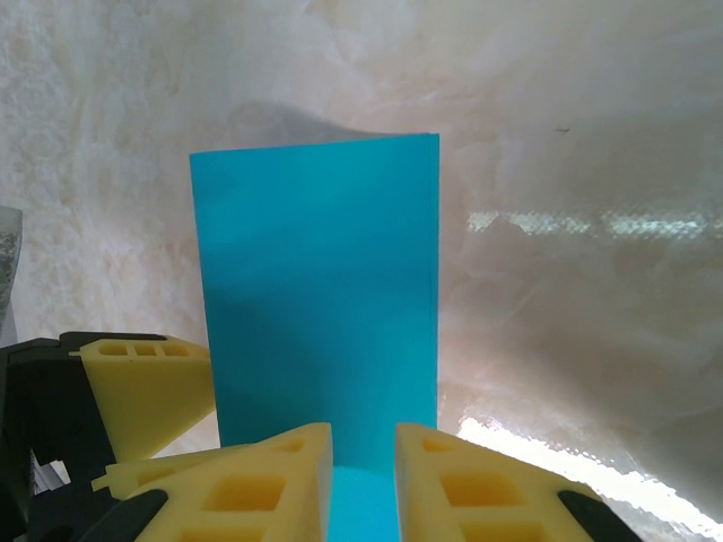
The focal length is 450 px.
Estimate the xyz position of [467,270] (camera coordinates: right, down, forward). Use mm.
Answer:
(27, -1, 112)

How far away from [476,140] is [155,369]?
0.13 metres

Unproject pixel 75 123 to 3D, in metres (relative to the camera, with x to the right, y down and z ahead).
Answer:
(-0.190, -0.101, 0.291)

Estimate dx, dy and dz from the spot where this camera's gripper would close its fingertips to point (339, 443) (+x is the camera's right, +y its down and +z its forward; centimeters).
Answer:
(-0.7, 1.3, 3.4)

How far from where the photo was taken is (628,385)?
0.298 ft

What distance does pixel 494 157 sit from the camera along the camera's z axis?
103 millimetres

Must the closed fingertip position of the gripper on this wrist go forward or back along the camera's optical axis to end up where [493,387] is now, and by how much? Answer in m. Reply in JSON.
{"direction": "forward", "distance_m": 0.019}

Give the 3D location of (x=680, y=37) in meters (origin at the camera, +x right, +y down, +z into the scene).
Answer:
(0.056, -0.042, 0.077)

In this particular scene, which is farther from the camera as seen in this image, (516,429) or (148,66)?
(148,66)

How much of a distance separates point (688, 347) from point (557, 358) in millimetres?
25

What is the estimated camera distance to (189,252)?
0.21 m

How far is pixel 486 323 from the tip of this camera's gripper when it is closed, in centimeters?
4.2

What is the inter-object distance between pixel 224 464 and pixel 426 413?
6.5 cm

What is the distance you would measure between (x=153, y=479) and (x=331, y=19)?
13.6cm

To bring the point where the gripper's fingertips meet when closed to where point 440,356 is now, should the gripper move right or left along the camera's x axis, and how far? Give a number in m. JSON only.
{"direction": "right", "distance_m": 0.021}

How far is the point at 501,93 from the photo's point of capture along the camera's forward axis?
100mm

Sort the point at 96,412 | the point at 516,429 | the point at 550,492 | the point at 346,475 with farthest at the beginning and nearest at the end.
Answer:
the point at 96,412 → the point at 346,475 → the point at 516,429 → the point at 550,492

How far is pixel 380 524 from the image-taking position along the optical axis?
0.431 ft

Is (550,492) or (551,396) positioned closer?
(550,492)

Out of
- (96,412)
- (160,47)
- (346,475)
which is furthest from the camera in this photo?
(160,47)

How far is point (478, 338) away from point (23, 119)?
0.44m

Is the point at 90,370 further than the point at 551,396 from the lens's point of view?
Yes

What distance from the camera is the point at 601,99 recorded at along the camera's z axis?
8.7cm

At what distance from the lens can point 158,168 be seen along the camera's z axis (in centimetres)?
21.8

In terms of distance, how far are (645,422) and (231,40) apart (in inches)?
6.92

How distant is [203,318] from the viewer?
20.9 cm

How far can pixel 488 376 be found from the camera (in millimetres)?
112
